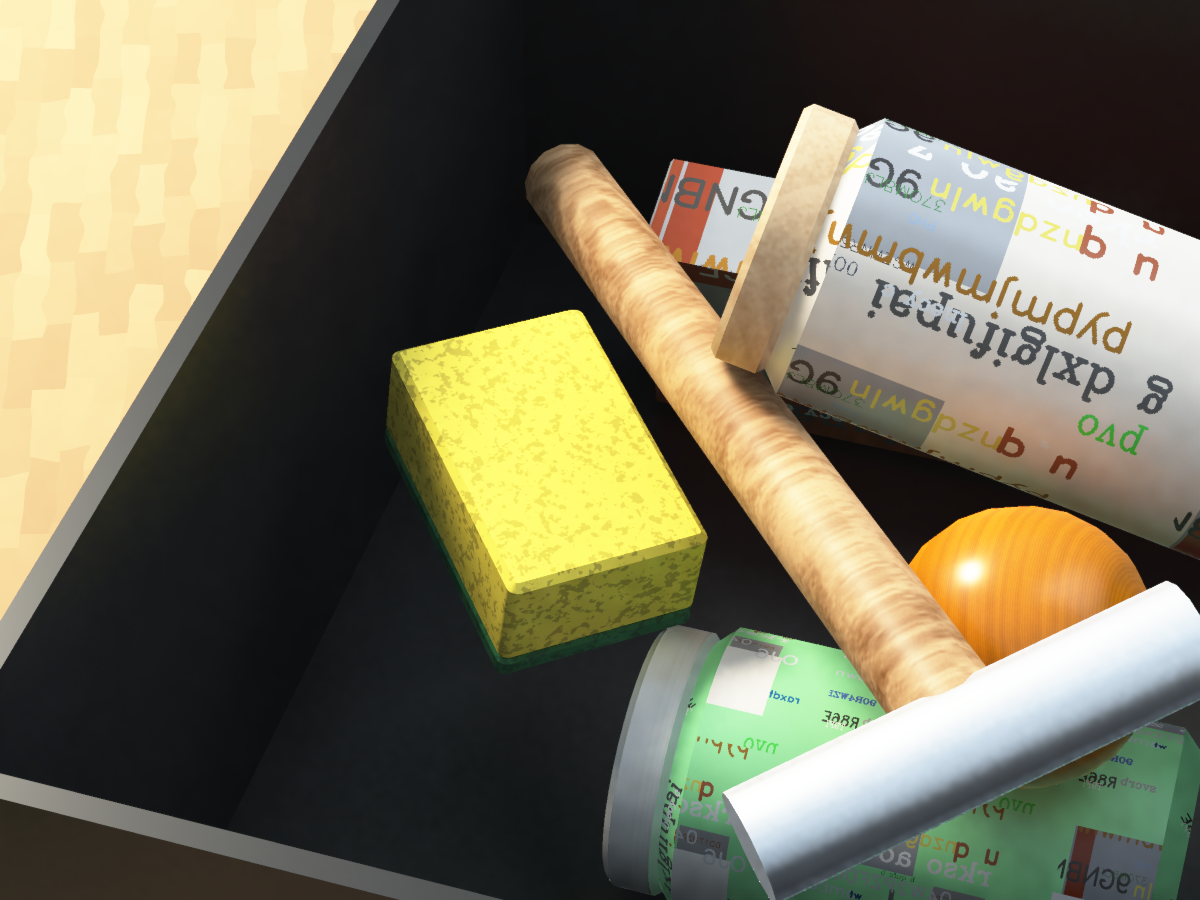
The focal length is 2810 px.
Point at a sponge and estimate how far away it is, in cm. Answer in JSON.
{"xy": [542, 490], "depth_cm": 72.7}
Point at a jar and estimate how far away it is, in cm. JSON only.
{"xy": [979, 321], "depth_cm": 68.3}
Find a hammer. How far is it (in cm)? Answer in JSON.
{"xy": [860, 591], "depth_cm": 65.1}
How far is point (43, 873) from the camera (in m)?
0.599
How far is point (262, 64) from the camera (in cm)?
104.1
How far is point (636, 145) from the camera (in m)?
0.934
